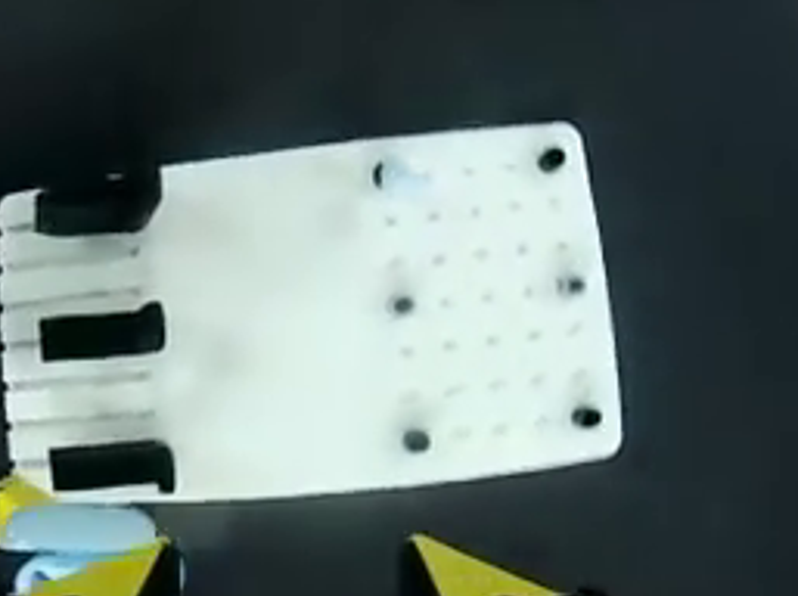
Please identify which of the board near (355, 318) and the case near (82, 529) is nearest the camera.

case

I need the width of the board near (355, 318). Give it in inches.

6.3

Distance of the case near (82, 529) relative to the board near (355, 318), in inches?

6.3

